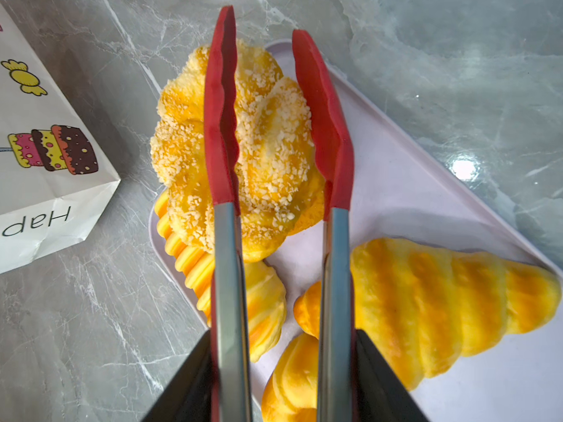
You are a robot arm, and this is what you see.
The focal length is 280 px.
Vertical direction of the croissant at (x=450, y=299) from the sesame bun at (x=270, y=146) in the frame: down
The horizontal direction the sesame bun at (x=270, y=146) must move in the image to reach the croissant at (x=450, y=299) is right.
